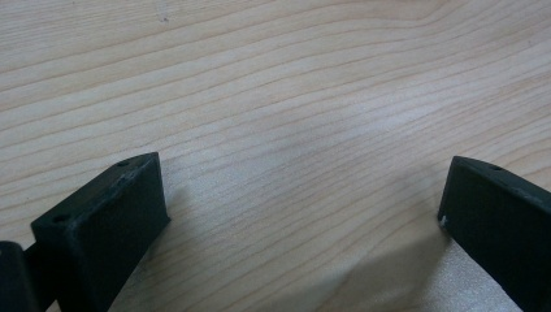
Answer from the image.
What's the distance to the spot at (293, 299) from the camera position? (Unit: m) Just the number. 0.09
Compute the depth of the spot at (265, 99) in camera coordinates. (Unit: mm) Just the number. 119
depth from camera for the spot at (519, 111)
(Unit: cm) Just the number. 12
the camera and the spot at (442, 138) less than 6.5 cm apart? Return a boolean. false
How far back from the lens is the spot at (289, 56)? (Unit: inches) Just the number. 5
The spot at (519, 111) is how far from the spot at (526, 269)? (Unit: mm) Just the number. 87
